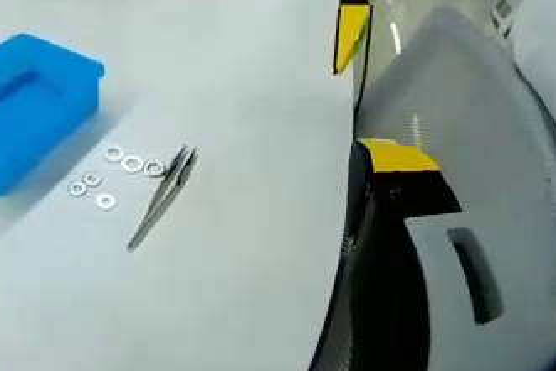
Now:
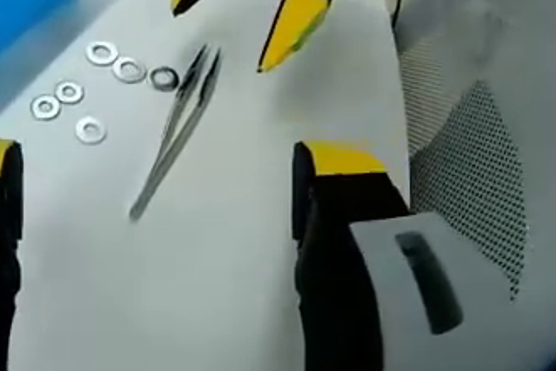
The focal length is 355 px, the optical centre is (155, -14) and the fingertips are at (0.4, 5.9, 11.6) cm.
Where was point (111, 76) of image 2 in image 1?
[120, 168]
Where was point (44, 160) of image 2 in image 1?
[74, 220]
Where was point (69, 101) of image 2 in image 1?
[92, 184]
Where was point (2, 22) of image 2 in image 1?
[47, 137]
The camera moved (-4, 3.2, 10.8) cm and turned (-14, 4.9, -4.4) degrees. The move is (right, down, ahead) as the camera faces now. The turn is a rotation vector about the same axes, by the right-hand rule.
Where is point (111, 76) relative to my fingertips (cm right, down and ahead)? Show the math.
Same point in image 1: (120, 168)
Lens distortion: too large to triangulate
Depth by eye ≈ 19.8 cm
Right of the camera ≈ -2.5 cm
Down from the camera ≈ 5.2 cm
Offset = (right, down, depth) - fingertips = (-2.5, 5.2, 19.8) - (0.4, 5.9, 11.6) = (-2.9, -0.7, 8.2) cm
If I closed now, would that point be between the fingertips? no
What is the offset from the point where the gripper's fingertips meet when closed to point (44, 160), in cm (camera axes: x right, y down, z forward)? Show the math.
Same point in image 1: (74, 220)
Lens distortion: too large to triangulate
Depth by eye ≈ 14.6 cm
Right of the camera ≈ -5.2 cm
Down from the camera ≈ 8.1 cm
Offset = (right, down, depth) - fingertips = (-5.2, 8.1, 14.6) - (0.4, 5.9, 11.6) = (-5.6, 2.2, 3.0) cm
If I closed now, would that point be between the fingertips? no
